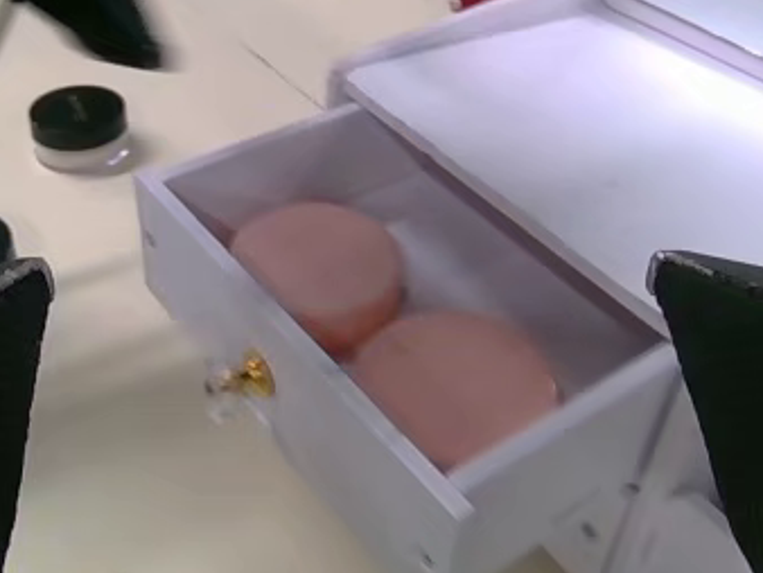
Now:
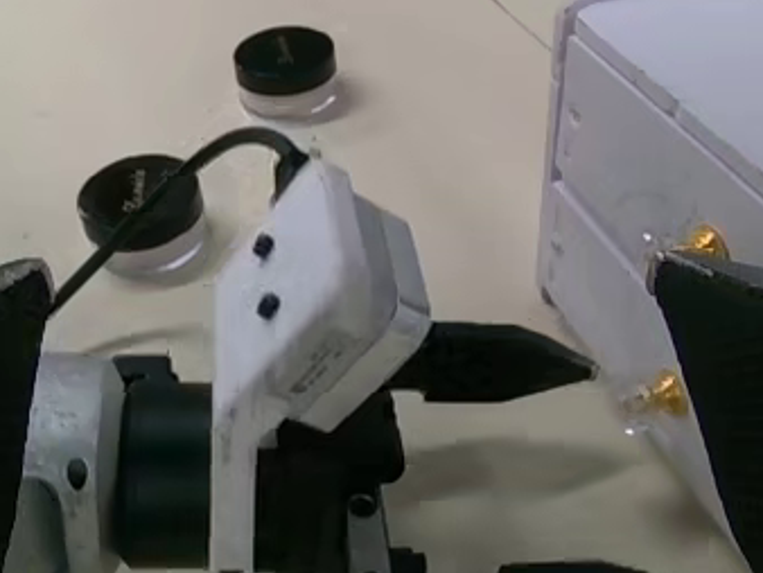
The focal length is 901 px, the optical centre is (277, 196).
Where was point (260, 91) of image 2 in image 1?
[56, 147]
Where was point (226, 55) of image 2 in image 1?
[19, 114]
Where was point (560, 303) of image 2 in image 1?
hidden
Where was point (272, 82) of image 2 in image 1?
[67, 138]
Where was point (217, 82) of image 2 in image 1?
[10, 141]
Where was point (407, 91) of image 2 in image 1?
[192, 144]
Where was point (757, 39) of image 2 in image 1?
[486, 94]
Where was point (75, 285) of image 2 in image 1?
out of view
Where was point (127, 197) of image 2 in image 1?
out of view
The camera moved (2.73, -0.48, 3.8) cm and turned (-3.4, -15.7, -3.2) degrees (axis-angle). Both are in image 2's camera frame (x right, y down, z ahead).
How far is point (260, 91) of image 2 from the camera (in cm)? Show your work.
In image 1: (56, 147)
Lens distortion: small
Without the rotation = (56, 147) rotated by (3.4, 15.7, 3.2) degrees = (311, 90)
Parallax in x = 311 - 260 = 51 px
Pixels from centre = 311 - 277 = 34 px
Depth = (focal length · move right - pixels from centre · move ahead) / parallax = (901 · 2.73 - 34 · 3.8) / 51 = (2459.73 - 129.2) / 51 = 2330.53 / 51 = 45.7 cm
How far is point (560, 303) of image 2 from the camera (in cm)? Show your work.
In image 1: hidden, so can't triangulate
Estimated depth ≈ 31.3 cm
